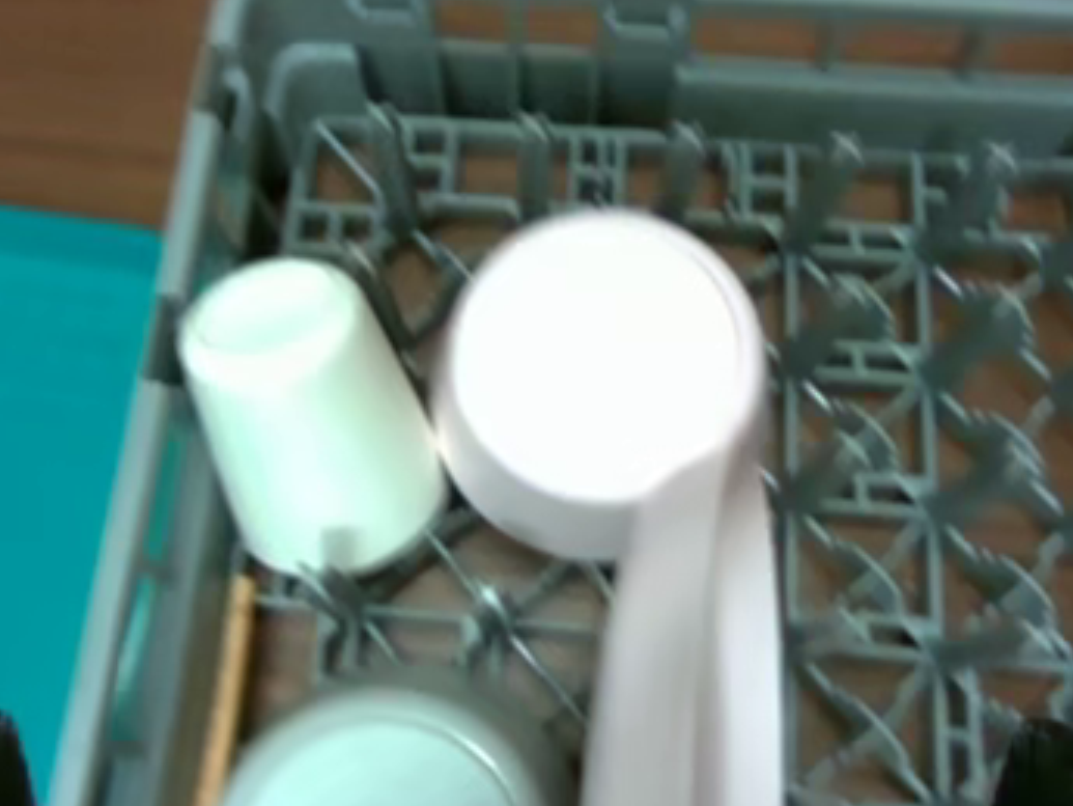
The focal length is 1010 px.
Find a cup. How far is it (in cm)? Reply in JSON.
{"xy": [318, 437], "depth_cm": 30.3}
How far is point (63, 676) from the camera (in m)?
0.38
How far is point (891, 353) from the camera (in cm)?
39.0
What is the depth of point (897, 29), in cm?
38.0
